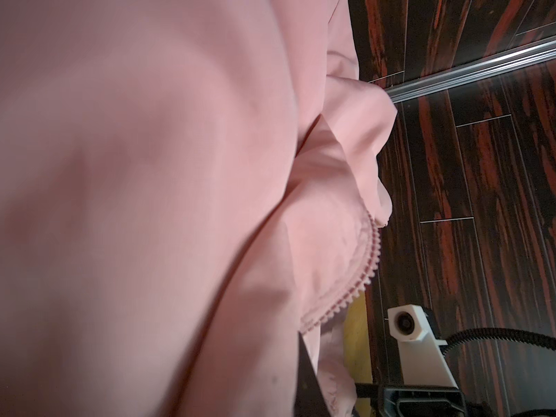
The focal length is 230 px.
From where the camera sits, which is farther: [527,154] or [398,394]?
[527,154]

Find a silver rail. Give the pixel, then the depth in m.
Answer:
(479,68), 0.588 m

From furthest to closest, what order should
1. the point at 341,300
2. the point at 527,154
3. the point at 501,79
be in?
1. the point at 501,79
2. the point at 527,154
3. the point at 341,300

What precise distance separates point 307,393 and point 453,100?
2.585 feet

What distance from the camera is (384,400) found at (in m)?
0.162

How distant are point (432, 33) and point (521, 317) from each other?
1.973 feet

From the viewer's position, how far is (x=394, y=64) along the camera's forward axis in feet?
1.952

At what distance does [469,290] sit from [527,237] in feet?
0.519

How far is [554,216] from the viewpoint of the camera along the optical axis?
486mm

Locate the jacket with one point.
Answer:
(119, 181)

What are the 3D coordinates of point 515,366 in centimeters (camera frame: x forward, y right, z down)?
(47.1, 49.6, 30.8)

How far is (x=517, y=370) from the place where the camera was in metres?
0.468

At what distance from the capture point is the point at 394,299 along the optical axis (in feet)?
1.924

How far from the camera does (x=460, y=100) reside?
0.610 meters

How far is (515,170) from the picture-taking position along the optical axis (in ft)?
1.742

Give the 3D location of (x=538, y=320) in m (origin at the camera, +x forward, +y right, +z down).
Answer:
(0.467, 0.537, 0.217)

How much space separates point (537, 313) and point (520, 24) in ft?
1.877

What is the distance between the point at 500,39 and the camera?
530 mm

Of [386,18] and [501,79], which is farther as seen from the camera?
[501,79]
